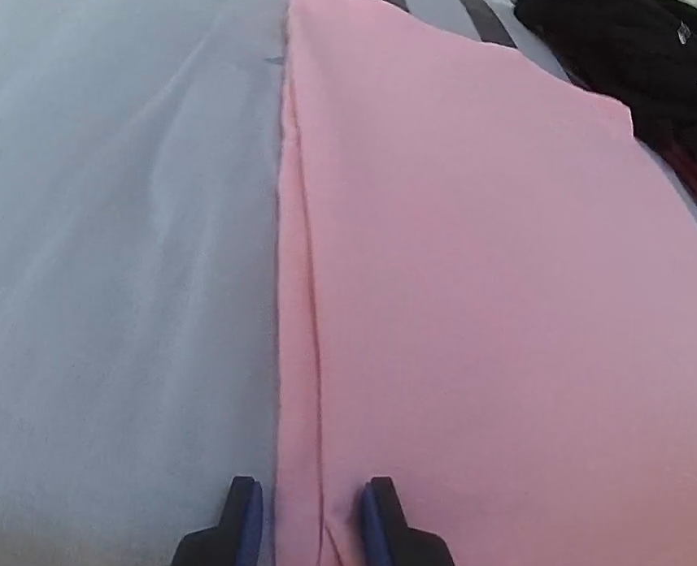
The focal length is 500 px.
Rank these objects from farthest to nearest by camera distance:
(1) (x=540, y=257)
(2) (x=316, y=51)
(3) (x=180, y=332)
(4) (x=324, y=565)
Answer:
1. (2) (x=316, y=51)
2. (1) (x=540, y=257)
3. (3) (x=180, y=332)
4. (4) (x=324, y=565)

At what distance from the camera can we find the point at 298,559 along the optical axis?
11.2 centimetres

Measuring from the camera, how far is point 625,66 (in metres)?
0.388

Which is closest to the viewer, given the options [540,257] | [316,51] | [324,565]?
[324,565]

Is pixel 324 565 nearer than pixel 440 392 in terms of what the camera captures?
Yes

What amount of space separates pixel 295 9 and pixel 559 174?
0.207 m

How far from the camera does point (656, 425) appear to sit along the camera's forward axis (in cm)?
19.1

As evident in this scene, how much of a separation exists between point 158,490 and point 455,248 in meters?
0.147

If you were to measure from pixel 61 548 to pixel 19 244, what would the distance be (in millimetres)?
108

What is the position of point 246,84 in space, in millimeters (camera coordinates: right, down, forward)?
(-53, -110, 254)

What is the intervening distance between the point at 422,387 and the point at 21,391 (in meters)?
0.125

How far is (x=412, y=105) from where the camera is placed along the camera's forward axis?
270mm

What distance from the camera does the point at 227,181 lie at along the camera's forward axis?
0.649 ft

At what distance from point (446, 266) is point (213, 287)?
0.091 meters

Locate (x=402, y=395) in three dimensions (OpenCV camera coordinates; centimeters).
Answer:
(1.7, 3.5, 15.4)

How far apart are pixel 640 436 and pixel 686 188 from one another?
0.325 m

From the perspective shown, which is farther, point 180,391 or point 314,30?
point 314,30

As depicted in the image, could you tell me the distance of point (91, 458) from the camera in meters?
0.117

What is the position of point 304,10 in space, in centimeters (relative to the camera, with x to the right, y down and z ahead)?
(-2.7, -19.5, 31.8)

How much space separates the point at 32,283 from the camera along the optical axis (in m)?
0.144

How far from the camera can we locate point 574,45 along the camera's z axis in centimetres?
41.8

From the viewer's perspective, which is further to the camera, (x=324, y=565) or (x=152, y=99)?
(x=152, y=99)

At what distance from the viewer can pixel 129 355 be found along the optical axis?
5.50 inches
